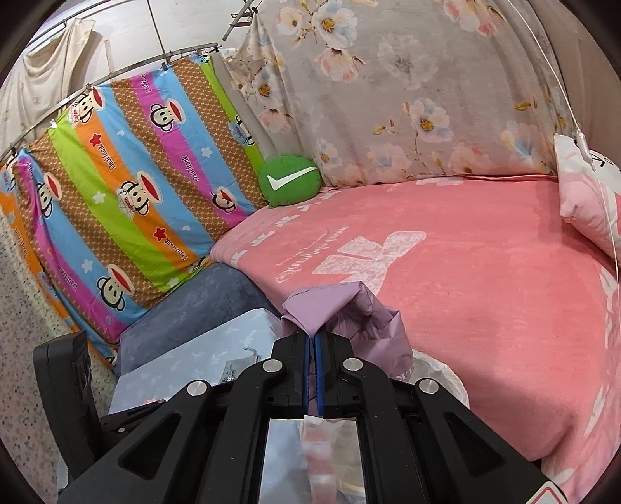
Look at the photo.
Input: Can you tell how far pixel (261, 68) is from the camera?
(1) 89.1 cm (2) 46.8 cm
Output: 1
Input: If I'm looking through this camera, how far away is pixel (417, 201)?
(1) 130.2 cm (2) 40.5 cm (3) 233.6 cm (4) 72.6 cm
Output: 4
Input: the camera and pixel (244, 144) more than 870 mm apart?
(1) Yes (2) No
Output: 1
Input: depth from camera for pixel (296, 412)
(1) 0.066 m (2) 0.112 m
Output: 1
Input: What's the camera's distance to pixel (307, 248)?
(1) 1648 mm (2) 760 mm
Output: 2
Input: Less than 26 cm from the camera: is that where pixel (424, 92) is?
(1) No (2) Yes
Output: 1
